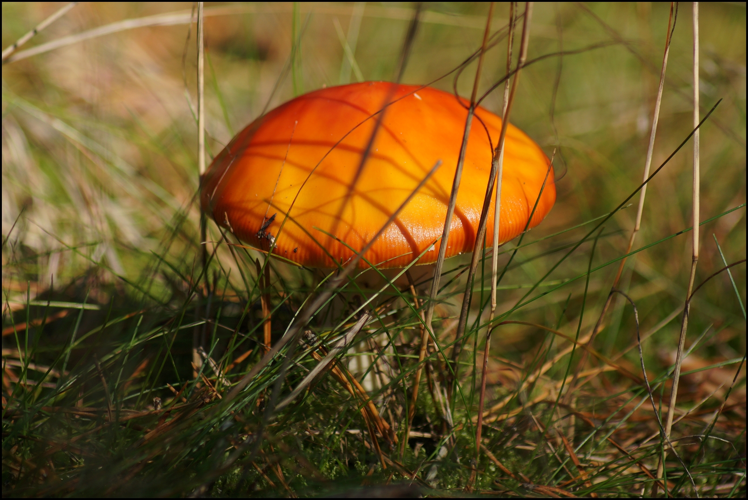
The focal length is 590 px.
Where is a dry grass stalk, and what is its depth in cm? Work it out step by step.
Position in the image: (326, 359)
Endpoints: (278, 409), (369, 314)
Span in the image = √((369 − 278)² + (409 − 314)²) = 132 px
Actual span ≈ 4.2 cm
Distance from the camera = focal length × actual span ÷ span in the image = 590 × 4.2 ÷ 132 = 18.8 cm
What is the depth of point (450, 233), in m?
0.187
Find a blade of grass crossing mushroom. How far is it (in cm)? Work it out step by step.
Position in the image: (322, 297)
Endpoints: (221, 410), (440, 163)
Span in the image = √((440 − 221)² + (410 − 163)²) = 330 px
Actual span ≈ 9.1 cm
Distance from the camera = focal length × actual span ÷ span in the image = 590 × 9.1 ÷ 330 = 16.3 cm
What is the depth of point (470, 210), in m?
0.188
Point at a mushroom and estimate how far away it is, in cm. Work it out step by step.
Position in the image: (350, 204)
Endpoints: (203, 183), (547, 171)
Span in the image = √((547 − 203)² + (183 − 171)²) = 344 px
Actual span ≈ 11.3 cm
Distance from the camera = focal length × actual span ÷ span in the image = 590 × 11.3 ÷ 344 = 19.4 cm
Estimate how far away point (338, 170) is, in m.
0.188
